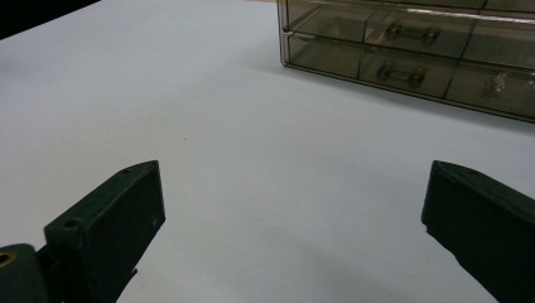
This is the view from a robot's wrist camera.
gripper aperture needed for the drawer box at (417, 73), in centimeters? 2.8 centimeters.
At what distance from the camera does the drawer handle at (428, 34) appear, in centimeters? 19.3 centimeters.
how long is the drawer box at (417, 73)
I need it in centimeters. 6.8 centimeters.
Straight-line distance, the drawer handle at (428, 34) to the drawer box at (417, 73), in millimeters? 31 millimeters.
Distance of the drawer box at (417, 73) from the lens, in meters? 0.215 meters.
